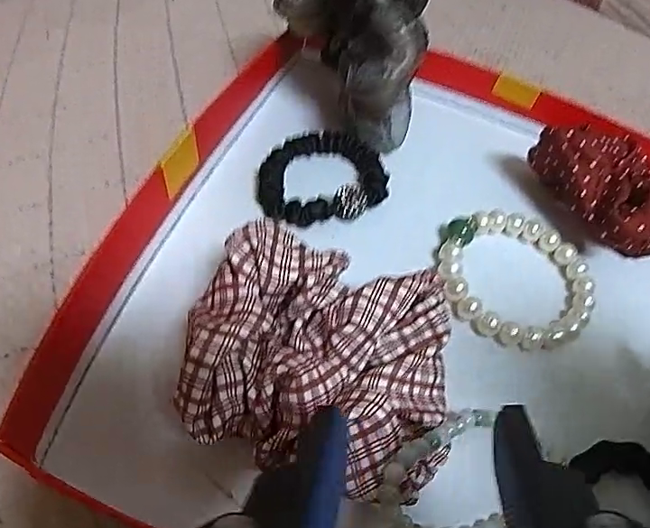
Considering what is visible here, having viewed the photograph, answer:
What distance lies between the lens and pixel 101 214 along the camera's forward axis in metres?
0.22

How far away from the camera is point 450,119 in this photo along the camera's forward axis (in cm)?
28.7

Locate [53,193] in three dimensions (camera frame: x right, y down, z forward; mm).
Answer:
(-122, -31, 225)

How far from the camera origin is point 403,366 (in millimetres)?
166

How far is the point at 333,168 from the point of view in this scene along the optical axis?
0.25m

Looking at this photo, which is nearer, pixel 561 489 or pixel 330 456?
pixel 561 489

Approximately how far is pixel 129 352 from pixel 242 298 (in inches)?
2.00

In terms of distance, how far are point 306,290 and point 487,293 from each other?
0.08 m

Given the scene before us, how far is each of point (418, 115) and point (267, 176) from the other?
0.329 feet

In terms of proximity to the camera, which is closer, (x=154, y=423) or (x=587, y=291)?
(x=154, y=423)

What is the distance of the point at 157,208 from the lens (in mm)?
203

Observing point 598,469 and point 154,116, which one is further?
point 154,116

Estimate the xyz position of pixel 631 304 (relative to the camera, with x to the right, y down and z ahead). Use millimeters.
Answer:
(137, 18, 223)

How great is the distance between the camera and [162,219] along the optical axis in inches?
8.21

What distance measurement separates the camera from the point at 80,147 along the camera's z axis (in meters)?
0.25

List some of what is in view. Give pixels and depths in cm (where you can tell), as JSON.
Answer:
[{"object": "black hair tie", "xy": [625, 457]}, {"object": "small black tie", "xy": [281, 171]}, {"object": "pearl bracelet", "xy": [454, 288]}, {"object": "grey scrunchie", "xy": [364, 27], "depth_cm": 20.8}, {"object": "checked scrunchie", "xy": [310, 342], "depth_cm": 15.7}, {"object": "red dotted scrunchie", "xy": [615, 190], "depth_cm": 22.1}]

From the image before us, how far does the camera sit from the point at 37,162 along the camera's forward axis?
23.6 cm

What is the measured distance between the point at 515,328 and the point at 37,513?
181 millimetres
